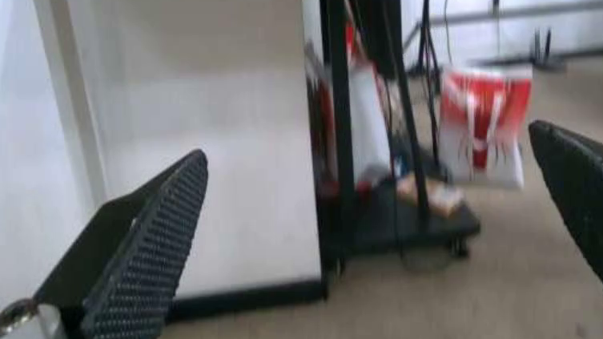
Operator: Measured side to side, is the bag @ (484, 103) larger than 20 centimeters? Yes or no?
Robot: Yes
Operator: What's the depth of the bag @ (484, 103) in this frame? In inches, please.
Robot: About 51.2 inches
